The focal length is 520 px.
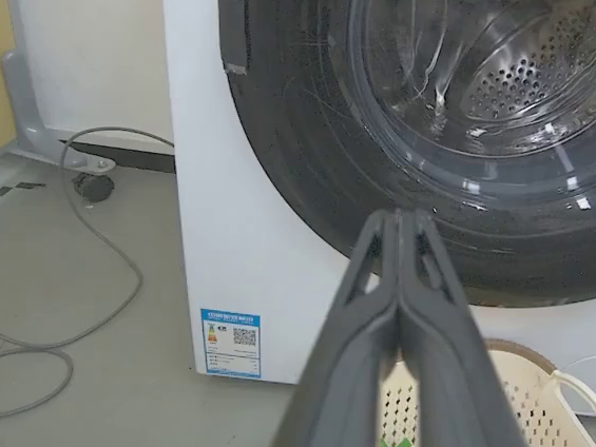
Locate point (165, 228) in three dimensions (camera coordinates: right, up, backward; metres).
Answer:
(-0.243, -0.008, -1.040)

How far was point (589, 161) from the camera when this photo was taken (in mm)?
471

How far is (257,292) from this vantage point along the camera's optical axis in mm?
608

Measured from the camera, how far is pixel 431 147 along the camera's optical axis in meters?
0.511

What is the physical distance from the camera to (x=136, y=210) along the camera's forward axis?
1.090 m

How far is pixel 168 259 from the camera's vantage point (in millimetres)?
956

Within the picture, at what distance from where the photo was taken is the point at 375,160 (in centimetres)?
48.9

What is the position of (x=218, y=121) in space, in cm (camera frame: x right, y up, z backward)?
(-7.2, 9.4, -49.8)

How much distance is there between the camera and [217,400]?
71.5 cm

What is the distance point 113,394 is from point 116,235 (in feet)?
1.199

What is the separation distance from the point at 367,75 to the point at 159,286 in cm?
56.6

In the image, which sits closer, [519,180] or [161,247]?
[519,180]

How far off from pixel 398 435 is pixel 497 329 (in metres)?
0.162

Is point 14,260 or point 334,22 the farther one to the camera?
point 14,260

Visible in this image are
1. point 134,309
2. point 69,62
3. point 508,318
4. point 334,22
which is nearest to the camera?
point 334,22

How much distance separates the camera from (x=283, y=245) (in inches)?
22.23

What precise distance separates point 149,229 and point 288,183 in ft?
2.004

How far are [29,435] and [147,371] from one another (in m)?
0.144

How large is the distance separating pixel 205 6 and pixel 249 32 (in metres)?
0.056

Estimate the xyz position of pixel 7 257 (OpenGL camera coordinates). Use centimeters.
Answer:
(-47.6, -5.6, -97.1)

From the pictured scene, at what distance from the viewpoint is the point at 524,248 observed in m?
0.476

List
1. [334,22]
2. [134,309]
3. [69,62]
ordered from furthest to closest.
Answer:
[69,62]
[134,309]
[334,22]

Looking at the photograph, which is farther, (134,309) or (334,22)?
(134,309)
